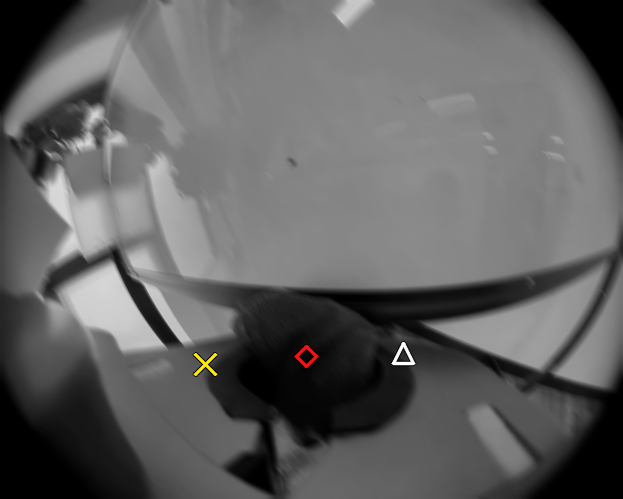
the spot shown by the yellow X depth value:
0.04 m.
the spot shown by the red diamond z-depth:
0.05 m.
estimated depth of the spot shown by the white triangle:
0.05 m.
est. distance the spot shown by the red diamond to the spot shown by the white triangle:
0.04 m.
